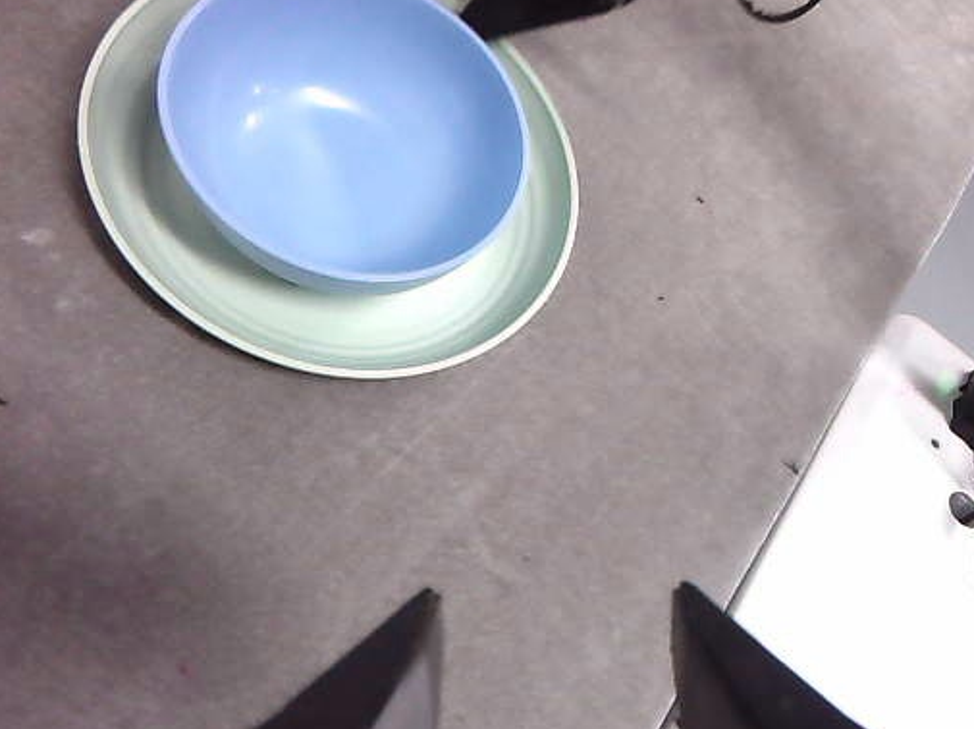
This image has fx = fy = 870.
Vertical direction in the photo, the blue bowl near (346, 132) to the green plate near (436, 324): down.
Increasing the gripper's distance from the blue bowl near (346, 132) requires a lateral move to the right.
Direction to move the gripper sideways, away from the green plate near (436, 324): right.
